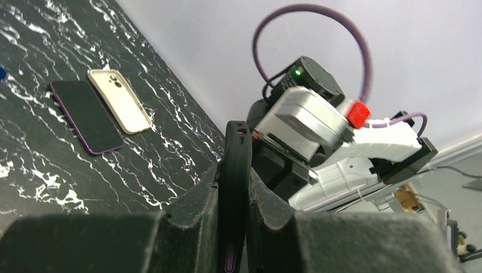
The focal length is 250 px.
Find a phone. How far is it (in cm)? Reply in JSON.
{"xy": [75, 96], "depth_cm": 42.8}
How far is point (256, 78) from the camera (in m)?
0.75
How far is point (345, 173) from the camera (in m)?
0.50
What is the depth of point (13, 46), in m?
0.40
